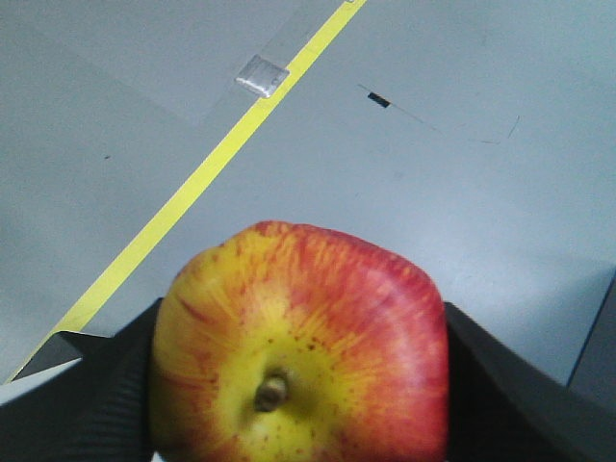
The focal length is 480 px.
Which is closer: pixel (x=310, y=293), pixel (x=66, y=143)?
pixel (x=310, y=293)

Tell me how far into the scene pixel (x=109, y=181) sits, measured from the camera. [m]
1.23

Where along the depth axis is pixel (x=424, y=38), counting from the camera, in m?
1.44

